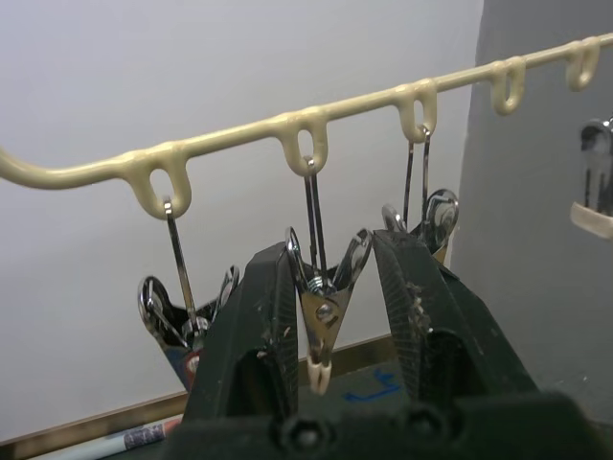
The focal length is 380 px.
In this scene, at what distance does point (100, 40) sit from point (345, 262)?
60.7cm

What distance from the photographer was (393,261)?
0.082 metres

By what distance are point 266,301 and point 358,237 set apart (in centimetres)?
4.8

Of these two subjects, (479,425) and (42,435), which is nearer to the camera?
(479,425)

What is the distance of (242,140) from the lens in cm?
11.0

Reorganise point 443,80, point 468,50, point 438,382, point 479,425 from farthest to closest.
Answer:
1. point 468,50
2. point 443,80
3. point 438,382
4. point 479,425

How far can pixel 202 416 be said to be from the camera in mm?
60

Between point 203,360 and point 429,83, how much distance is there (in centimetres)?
13.9

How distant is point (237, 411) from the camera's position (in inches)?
2.46

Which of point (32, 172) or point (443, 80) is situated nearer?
point (32, 172)

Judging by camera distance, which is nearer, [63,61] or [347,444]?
[347,444]

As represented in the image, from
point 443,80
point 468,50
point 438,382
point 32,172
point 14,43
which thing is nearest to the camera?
point 438,382

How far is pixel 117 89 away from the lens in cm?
59.5

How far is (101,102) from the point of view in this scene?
59.0cm

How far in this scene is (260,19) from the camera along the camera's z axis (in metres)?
0.610

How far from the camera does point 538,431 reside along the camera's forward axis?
0.149 feet

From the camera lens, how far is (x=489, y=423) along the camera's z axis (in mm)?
47

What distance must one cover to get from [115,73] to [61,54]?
0.234ft

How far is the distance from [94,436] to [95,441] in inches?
0.41

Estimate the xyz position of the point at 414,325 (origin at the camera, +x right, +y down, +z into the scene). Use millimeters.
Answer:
(18, 17, 68)

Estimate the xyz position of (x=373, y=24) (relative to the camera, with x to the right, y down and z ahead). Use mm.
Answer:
(111, -358, 671)

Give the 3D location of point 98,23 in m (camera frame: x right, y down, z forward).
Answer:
(-0.308, -0.295, 0.547)

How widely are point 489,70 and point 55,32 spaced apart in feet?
1.976
